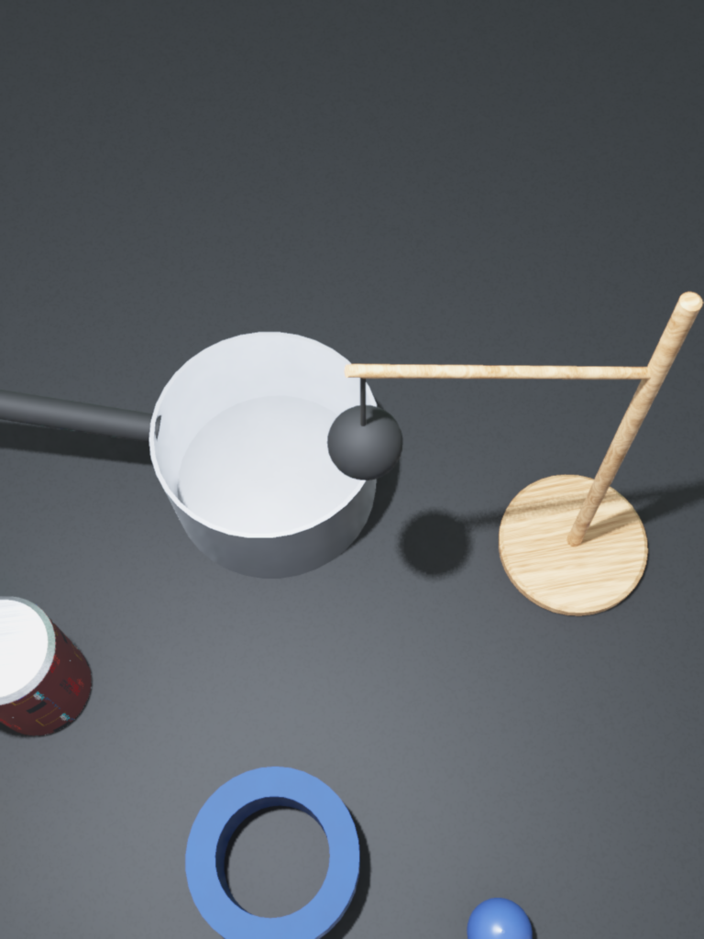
Input: Could you work out the distance between the spot at pixel (27, 224) and the pot at (242, 450), in cm?
Output: Estimated: 31.7 cm.
Input: From the camera's point of view, which is nearer: the spot at pixel (550, 901) or the pot at (242, 450)?
Output: Looks like the spot at pixel (550, 901).
Input: How far does the camera sit from the ball at (365, 443), in cm?
Output: Roughly 57.3 cm.
